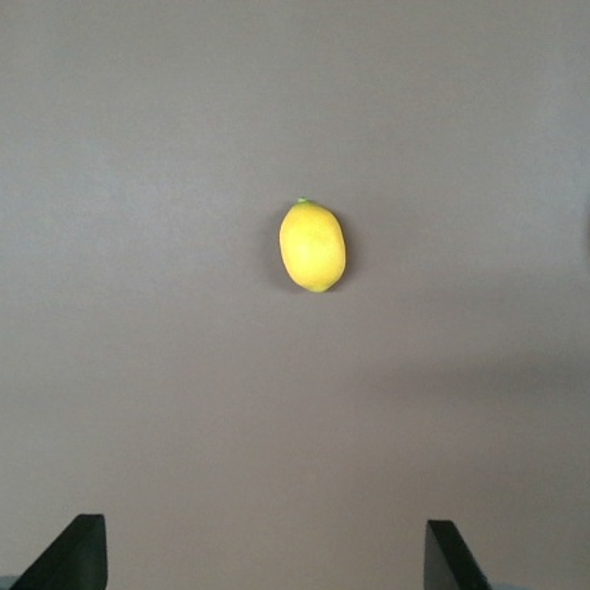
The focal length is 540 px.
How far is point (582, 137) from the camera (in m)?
0.54
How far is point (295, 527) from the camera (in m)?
0.63
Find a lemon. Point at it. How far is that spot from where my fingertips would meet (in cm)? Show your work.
Where the fingertips would meet: pixel (266, 546), depth ≈ 16.4 cm
Lemon: pixel (313, 248), depth ≈ 51.4 cm
Ahead = object depth − fingertip depth = 51.4 − 16.4 = 35.0 cm
Right of the fingertips ≈ 2.3 cm
Down from the fingertips ≈ -15.1 cm
Total distance = √(ahead² + right² + down²) = √(35.0² + 2.3² + (-15.1)²) = 38.2 cm
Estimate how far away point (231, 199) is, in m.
0.56
